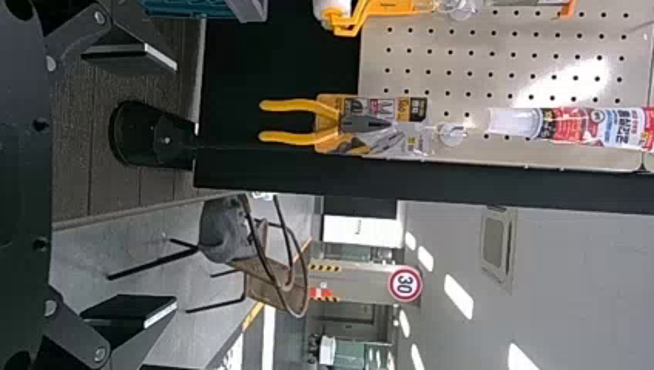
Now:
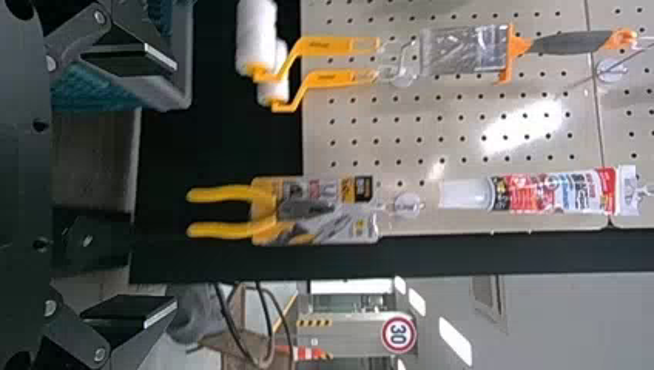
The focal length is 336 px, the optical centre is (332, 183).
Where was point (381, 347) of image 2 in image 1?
[387, 295]
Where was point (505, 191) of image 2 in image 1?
[551, 121]
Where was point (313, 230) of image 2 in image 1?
[369, 144]
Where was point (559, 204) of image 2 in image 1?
[600, 137]
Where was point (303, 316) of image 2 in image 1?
[314, 261]
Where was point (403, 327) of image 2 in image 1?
[410, 278]
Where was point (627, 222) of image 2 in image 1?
out of view
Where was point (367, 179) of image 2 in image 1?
[422, 101]
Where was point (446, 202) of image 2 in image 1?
[495, 127]
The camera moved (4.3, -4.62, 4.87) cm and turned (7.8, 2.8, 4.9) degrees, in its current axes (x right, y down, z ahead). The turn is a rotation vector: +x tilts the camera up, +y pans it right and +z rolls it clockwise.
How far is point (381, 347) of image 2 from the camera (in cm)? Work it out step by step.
Same point in image 1: (387, 295)
Lens distortion: small
Corrected for the turn = (387, 295) rotated by (-7.8, -2.8, -4.9) degrees = (385, 343)
Disparity in x = 385 - 381 = 4 px, too small to triangulate
Depth by eye ~ 532.7 cm
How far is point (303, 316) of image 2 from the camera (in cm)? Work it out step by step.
Same point in image 1: (314, 261)
Lens distortion: small
Corrected for the turn = (314, 261) rotated by (-7.8, -2.8, -4.9) degrees = (305, 313)
Disparity in y = 313 - 316 = -3 px, too small to triangulate
Depth by eye ~ 562.9 cm
